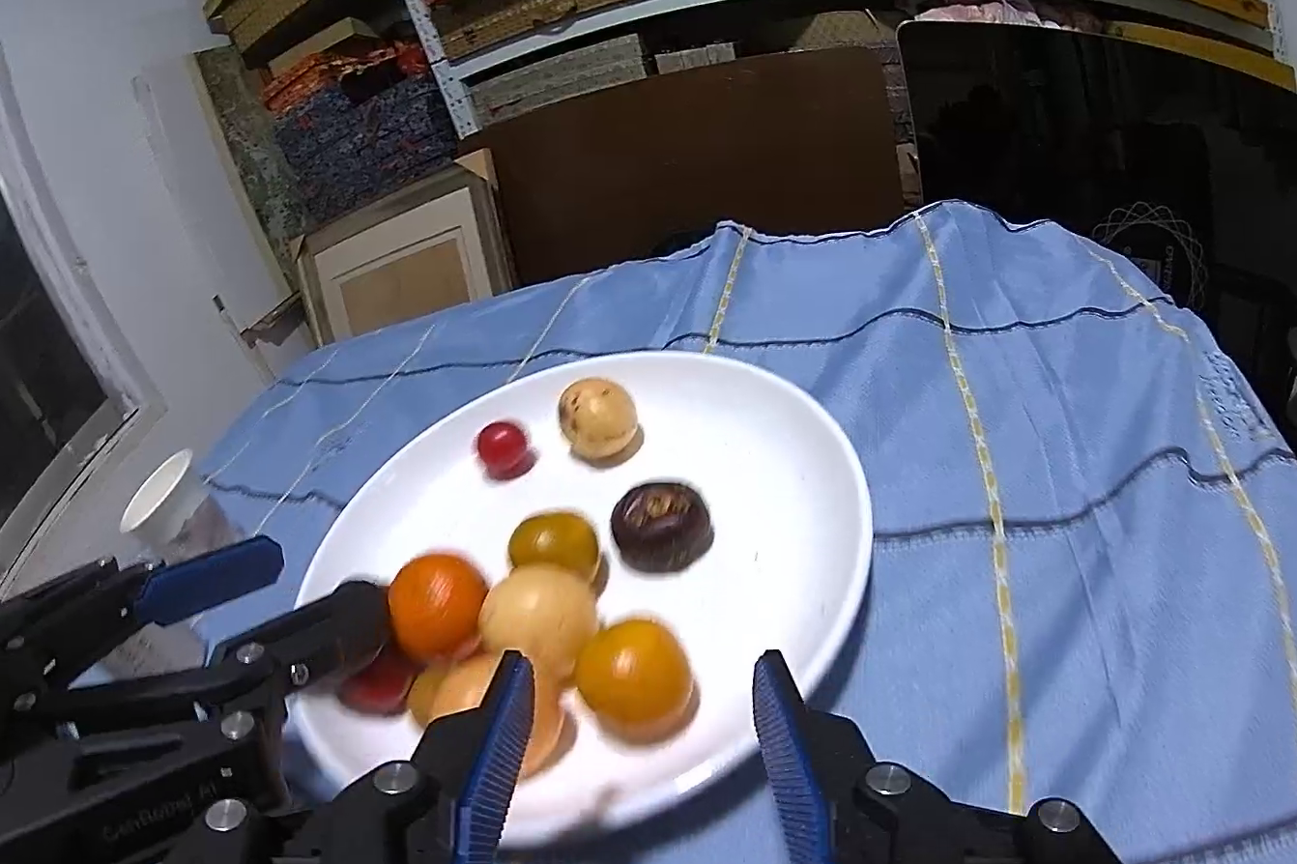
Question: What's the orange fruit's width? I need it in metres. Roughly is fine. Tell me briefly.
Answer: I'd say 0.03 meters.

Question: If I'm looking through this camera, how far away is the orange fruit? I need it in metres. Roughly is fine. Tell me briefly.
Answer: Around 0.17 meters.

